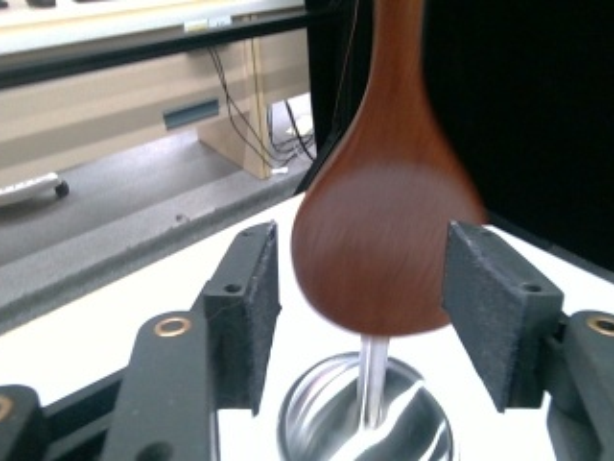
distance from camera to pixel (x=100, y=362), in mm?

396 millimetres

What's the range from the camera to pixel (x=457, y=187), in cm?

18.3 centimetres

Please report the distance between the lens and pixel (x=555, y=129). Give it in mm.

1094 millimetres

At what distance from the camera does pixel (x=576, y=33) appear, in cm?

94.5 centimetres

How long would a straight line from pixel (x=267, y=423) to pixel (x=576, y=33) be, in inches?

42.8 inches

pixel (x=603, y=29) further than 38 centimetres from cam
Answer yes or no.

yes

